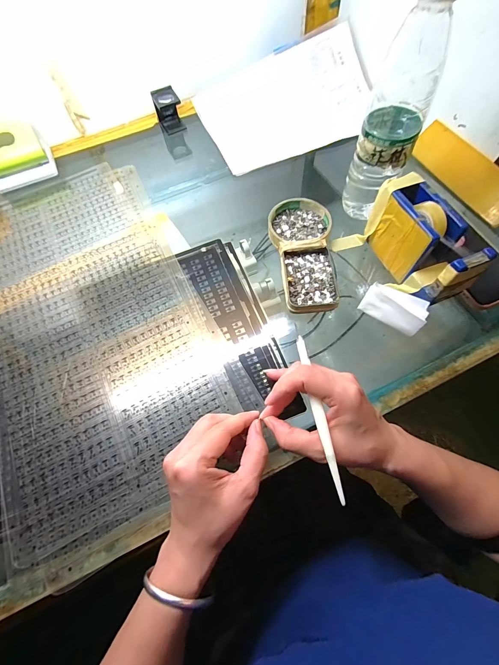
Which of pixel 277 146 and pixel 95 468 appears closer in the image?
pixel 95 468

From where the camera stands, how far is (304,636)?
22.9 centimetres

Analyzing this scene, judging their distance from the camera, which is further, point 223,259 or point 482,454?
point 482,454

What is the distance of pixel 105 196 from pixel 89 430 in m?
0.365

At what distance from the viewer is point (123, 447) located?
0.971 feet

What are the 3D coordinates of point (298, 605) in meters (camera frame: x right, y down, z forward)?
(0.045, 0.248, 0.264)

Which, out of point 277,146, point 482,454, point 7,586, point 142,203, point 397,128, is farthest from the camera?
point 482,454

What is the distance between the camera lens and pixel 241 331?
13.57 inches

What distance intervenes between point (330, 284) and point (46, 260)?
0.393 meters

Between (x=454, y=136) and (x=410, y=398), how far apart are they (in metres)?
0.402

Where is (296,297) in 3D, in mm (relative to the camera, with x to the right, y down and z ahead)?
(57, -43, 356)

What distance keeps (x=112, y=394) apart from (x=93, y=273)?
0.179 m

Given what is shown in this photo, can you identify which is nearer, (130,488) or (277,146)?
(130,488)

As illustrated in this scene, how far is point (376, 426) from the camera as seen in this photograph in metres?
0.247

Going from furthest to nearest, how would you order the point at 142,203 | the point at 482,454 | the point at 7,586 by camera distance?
the point at 482,454 > the point at 142,203 > the point at 7,586

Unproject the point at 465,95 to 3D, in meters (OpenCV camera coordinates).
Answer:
(0.299, -0.328, 0.403)

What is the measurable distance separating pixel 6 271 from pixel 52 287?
0.082 meters

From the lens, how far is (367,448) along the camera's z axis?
0.239 m

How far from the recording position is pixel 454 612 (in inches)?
8.52

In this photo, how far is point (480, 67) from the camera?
14.63 inches

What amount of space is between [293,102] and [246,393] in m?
0.559

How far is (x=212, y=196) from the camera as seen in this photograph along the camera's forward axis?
689 millimetres

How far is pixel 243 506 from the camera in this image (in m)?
0.228
